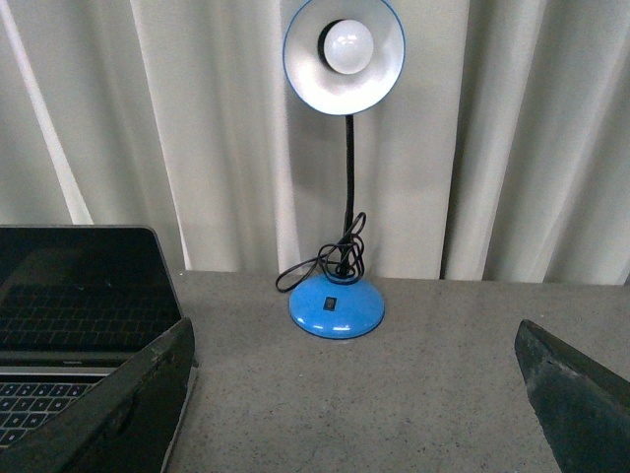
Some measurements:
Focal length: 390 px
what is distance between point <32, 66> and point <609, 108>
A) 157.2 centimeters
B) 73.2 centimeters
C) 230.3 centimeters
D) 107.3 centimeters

B)

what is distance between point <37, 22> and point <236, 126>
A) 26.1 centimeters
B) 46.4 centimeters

A)

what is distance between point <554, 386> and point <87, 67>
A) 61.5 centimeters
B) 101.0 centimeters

A)

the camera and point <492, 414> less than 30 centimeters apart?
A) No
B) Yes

A)

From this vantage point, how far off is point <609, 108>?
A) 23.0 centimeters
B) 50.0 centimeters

B)

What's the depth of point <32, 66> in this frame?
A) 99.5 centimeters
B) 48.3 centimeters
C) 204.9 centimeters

B)

